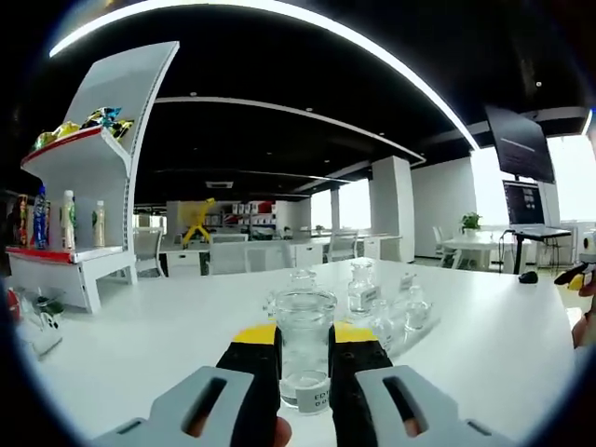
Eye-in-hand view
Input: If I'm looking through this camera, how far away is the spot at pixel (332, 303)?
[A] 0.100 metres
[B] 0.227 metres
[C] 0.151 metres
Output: A
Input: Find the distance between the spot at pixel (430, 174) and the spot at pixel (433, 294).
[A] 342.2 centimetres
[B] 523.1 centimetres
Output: B
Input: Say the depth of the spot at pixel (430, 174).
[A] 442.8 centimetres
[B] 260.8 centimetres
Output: A
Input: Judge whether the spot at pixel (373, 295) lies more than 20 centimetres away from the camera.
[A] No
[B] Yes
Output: B
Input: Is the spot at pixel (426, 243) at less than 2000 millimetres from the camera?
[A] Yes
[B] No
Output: B
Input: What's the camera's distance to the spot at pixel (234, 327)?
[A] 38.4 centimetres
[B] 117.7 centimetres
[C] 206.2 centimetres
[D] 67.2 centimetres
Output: A
